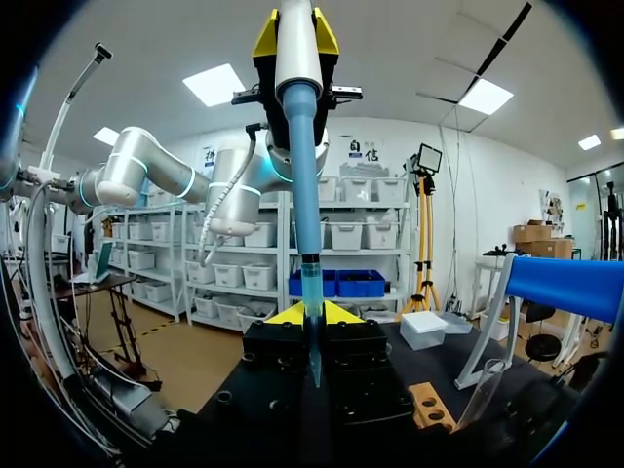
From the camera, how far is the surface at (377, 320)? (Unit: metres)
About 1.692 metres.
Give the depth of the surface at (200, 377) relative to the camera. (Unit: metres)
Its depth is about 1.028 metres.
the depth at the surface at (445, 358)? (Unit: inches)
It's 14.1 inches away.
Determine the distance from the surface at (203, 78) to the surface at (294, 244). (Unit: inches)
About 77.4 inches apart.
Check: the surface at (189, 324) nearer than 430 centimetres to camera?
yes
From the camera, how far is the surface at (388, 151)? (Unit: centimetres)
Looks like 233.4 centimetres.
